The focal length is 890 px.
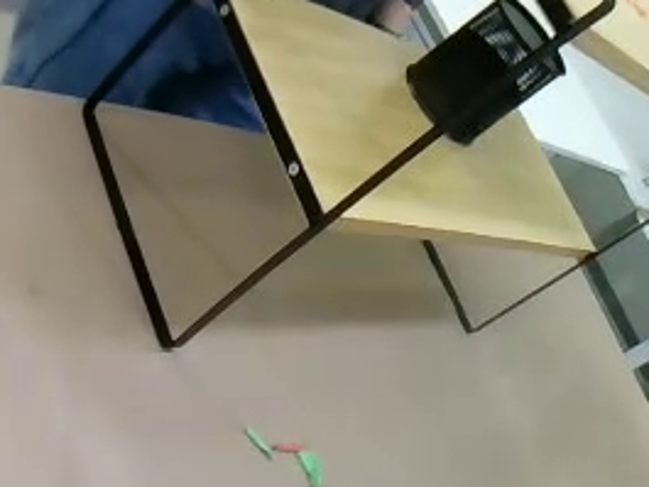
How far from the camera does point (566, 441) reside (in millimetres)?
918

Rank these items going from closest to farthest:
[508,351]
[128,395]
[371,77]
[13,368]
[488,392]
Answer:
1. [13,368]
2. [128,395]
3. [371,77]
4. [488,392]
5. [508,351]

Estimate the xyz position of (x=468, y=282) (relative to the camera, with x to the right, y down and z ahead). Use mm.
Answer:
(155, 41, 950)

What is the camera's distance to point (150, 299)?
0.604 m

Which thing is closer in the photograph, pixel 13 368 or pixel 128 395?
pixel 13 368

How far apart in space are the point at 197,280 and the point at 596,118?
1.385 metres

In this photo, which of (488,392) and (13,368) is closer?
(13,368)

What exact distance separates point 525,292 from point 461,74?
42.0 cm

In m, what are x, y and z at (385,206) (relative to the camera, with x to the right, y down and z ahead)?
(0.038, -0.023, 0.559)

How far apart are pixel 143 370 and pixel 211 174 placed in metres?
0.220

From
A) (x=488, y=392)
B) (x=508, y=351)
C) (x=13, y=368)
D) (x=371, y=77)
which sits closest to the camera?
(x=13, y=368)

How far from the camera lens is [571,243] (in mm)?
774

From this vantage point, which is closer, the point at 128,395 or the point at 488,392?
the point at 128,395

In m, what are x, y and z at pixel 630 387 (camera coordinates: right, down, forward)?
(0.409, 0.189, 1.127)

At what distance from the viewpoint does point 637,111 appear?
2178 millimetres

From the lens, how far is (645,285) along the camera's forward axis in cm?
202.1

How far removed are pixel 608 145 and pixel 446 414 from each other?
1.163 metres

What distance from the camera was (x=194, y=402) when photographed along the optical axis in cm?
58.3

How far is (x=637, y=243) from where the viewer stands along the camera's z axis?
82.54 inches

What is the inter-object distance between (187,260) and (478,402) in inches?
13.23

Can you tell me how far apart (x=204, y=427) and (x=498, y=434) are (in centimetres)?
35.8

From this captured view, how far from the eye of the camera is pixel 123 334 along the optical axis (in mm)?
572

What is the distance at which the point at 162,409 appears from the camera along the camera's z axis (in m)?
0.560
